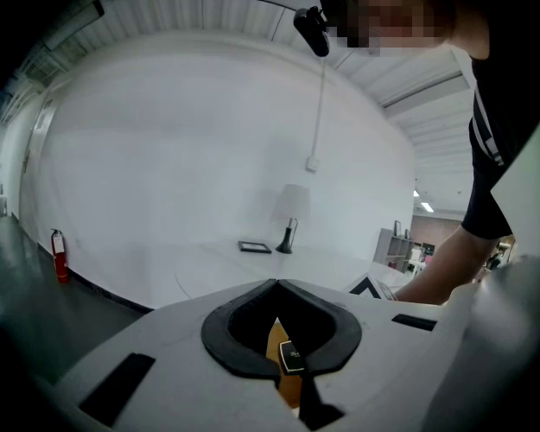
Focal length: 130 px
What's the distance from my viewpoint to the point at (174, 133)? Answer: It's roughly 0.642m from the lens.
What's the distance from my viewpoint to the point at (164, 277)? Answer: It's roughly 0.544m from the lens.
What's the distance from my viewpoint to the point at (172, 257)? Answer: It's roughly 0.707m from the lens.
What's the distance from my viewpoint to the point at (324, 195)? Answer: It's roughly 0.920m from the lens.
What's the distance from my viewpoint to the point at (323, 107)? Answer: It's roughly 0.856m from the lens.
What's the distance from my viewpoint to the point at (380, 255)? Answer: It's roughly 1.103m from the lens.
